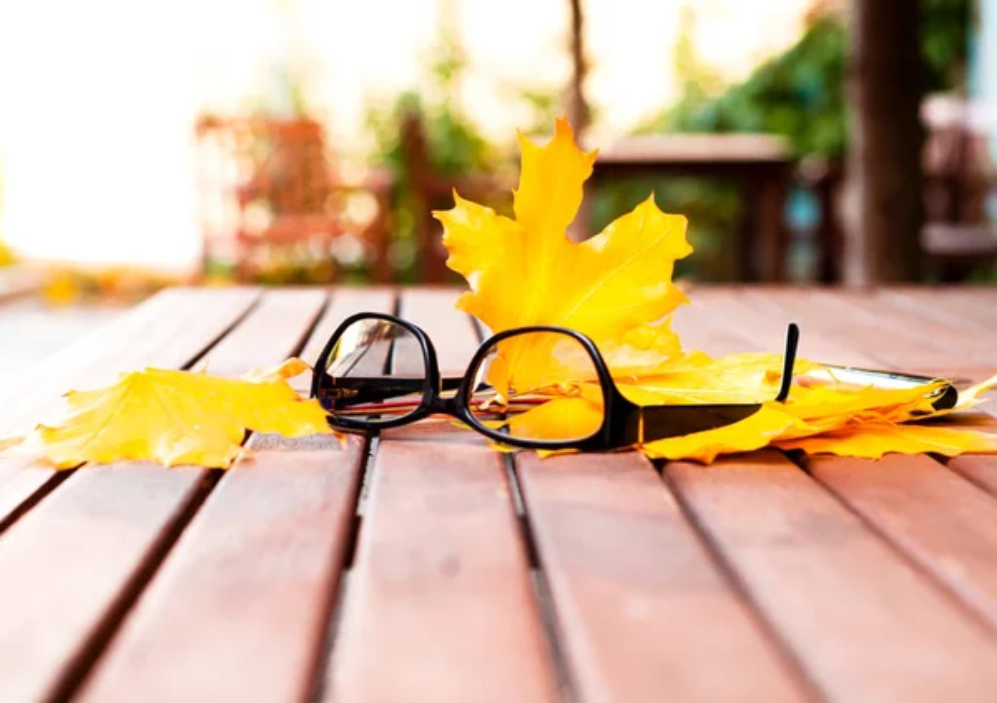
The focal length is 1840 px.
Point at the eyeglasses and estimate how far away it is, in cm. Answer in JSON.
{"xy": [504, 389], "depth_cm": 72.2}
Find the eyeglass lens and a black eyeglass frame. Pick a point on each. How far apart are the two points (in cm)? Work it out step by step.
Eyeglass lens: at (539, 388), depth ~ 72.5 cm
Black eyeglass frame: at (617, 406), depth ~ 67.6 cm
Gap across the image ~ 2.8 cm
Depth gap = 72.5 - 67.6 = 4.9 cm
Straight-line distance = sqrt(gap across the image**2 + depth gap**2) = sqrt(2.8**2 + 4.9**2) = 5.6 cm
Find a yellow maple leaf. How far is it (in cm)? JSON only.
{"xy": [176, 419], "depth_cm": 68.2}
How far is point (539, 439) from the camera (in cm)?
68.2
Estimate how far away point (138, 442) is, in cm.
67.2
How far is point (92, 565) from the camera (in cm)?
55.6
